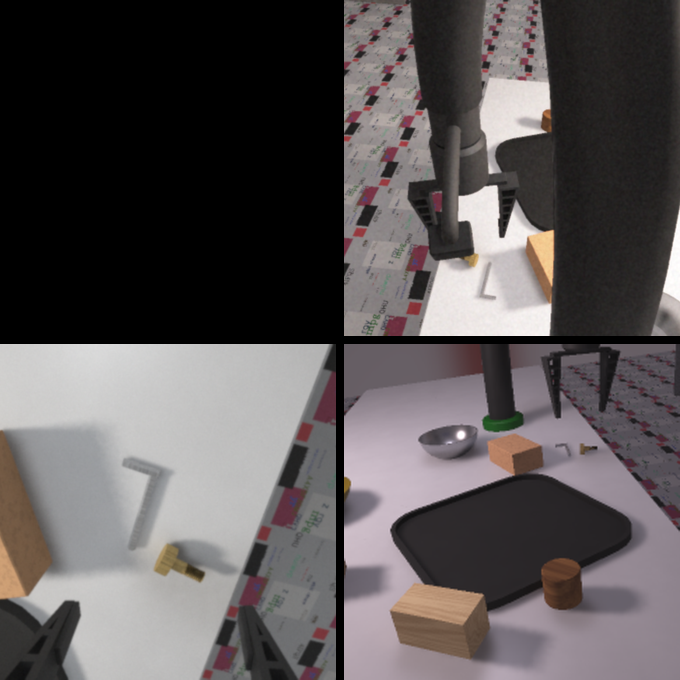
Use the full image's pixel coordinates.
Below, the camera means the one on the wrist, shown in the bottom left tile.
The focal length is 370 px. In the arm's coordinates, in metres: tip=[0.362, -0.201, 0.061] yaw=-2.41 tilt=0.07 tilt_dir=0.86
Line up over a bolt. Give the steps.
Bolt: pixel (174, 563)
Going straight down, the gripper lands at: (174, 538)
Error right in the image ≈ 0.001 m
Error up in the image ≈ -0.011 m
Image right, in the arm's axes = (cos(yaw), sin(yaw)) = (cos(-2.41), sin(-2.41)) = (-0.744, -0.668)
Image up, in the arm's axes = (-sin(yaw), cos(yaw)) = (0.668, -0.744)
Move = error right × image right + error up × image up = 0.001 × (-0.744, -0.668) + (-0.011) × (0.668, -0.744) = (-0.008, 0.008) m
New position = tip + move = (0.362, -0.201) + (-0.008, 0.008) = (0.354, -0.193) m
Length of the move = √((-0.008)² + 0.008²) = 0.011 m
Lined up to begin with (within 0.02 m)? 0.011 < 0.02, so yes
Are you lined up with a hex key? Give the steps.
Hex key: pixel (145, 498)
Going straight down, the gripper lands at: (174, 538)
Error right in the image ≈ -0.017 m
Error up in the image ≈ 0.029 m
Image right, in the arm's axes = (cos(yaw), sin(yaw)) = (cos(-2.41), sin(-2.41)) = (-0.744, -0.668)
Image up, in the arm's axes = (-sin(yaw), cos(yaw)) = (0.668, -0.744)
Move = error right × image right + error up × image up = -0.017 × (-0.744, -0.668) + 0.029 × (0.668, -0.744) = (0.032, -0.010) m
New position = tip + move = (0.362, -0.201) + (0.032, -0.010) = (0.394, -0.211) m
Length of the move = √(0.032² + (-0.010)²) = 0.034 m
Lined up (within 0.02 m)? 0.034 ≥ 0.02, so no
